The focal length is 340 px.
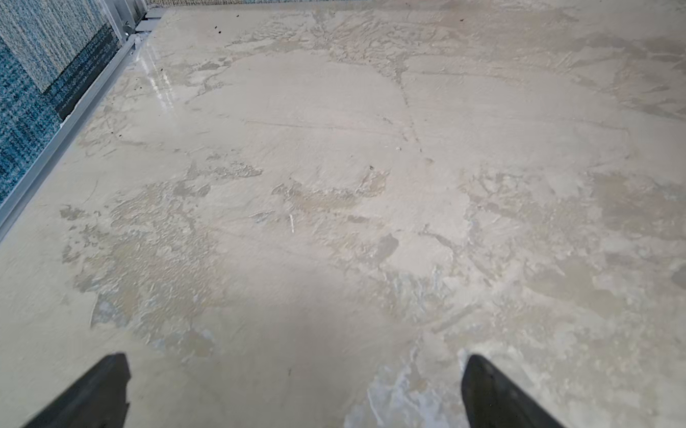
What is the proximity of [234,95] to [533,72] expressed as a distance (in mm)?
237

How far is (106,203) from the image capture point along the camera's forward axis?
208 mm

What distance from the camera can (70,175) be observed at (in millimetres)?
220

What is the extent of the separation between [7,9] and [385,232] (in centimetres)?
36.3

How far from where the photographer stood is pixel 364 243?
0.20 metres

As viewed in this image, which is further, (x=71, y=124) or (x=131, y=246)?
(x=71, y=124)

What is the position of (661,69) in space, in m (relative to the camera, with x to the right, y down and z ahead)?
(0.231, -0.103, 0.284)

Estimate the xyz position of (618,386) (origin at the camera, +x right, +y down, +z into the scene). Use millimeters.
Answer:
(111, 65, 168)

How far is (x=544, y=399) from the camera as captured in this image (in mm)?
164

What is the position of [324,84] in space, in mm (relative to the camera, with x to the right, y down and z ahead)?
(-17, -101, 275)

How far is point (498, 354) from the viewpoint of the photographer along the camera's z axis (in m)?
0.17

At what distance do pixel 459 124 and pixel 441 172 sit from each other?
0.05m

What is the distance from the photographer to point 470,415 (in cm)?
10.7

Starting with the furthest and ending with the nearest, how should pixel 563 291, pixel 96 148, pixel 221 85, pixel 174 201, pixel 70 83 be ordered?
pixel 70 83, pixel 221 85, pixel 96 148, pixel 174 201, pixel 563 291

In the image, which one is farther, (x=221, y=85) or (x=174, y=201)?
(x=221, y=85)

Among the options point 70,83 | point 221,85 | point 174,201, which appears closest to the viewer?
point 174,201

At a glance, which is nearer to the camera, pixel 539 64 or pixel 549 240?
pixel 549 240

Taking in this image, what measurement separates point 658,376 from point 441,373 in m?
0.09

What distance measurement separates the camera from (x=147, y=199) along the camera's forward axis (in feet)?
0.69

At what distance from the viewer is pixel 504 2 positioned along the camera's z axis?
343mm

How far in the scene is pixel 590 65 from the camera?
0.29m

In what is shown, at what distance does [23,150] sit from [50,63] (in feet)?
0.29

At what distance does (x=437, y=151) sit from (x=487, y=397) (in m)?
0.16
